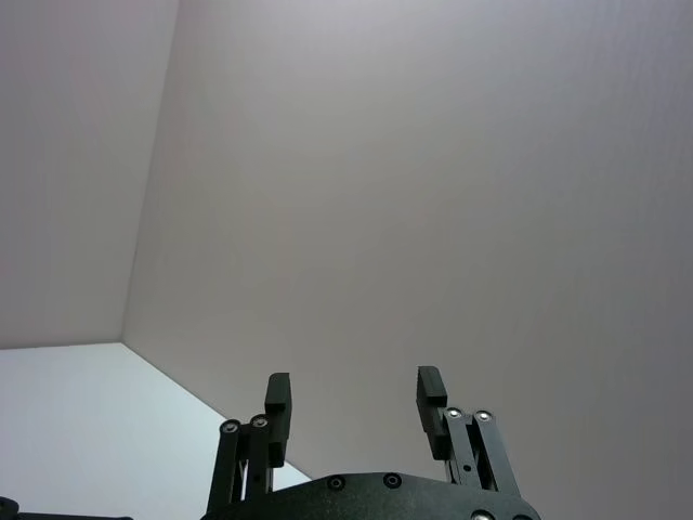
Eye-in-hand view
Checking the spot at pixel (619,462) against the spot at pixel (194,191), the one with less depth is the spot at pixel (619,462).
The depth of the spot at pixel (211,321) is 689 millimetres.
Seen from the camera, the spot at pixel (105,274) lies at a depth of 818 millimetres.
Of the spot at pixel (515,96) and the spot at pixel (112,192), the one farther from the camera is the spot at pixel (112,192).
